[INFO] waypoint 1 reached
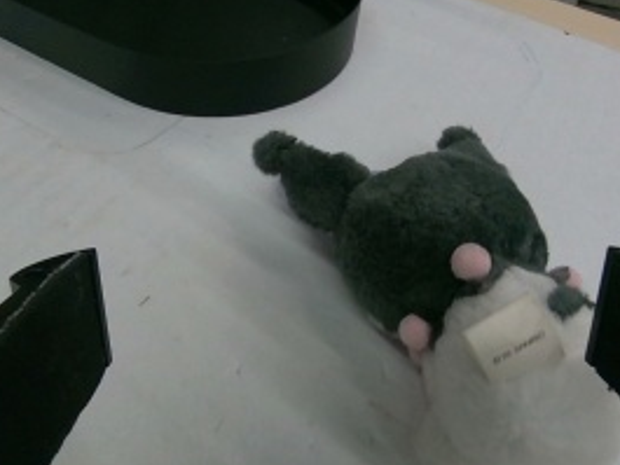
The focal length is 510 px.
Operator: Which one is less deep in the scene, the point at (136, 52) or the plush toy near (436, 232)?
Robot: plush toy near (436, 232)
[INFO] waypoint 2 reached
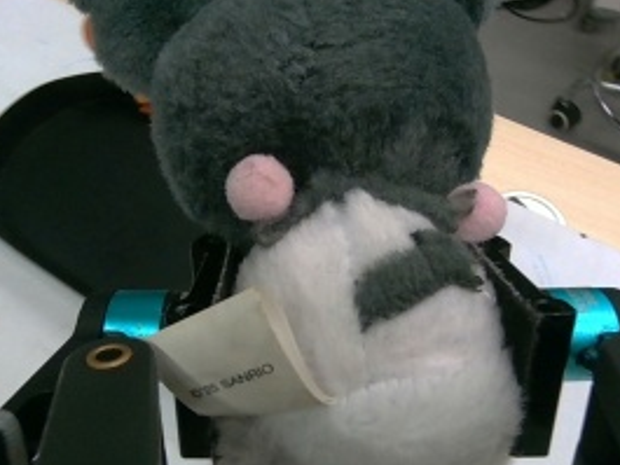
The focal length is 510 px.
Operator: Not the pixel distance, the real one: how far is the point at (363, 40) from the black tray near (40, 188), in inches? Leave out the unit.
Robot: 14.0
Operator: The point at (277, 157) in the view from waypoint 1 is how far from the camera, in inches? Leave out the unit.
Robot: 6.8
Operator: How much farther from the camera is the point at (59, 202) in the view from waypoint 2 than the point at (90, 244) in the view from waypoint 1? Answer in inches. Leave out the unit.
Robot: 6.5
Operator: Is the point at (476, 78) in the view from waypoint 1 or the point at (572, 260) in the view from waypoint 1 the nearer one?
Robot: point at (572, 260) in the view from waypoint 1
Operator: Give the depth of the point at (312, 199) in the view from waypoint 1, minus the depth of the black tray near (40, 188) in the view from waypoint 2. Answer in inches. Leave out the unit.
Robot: -7.7
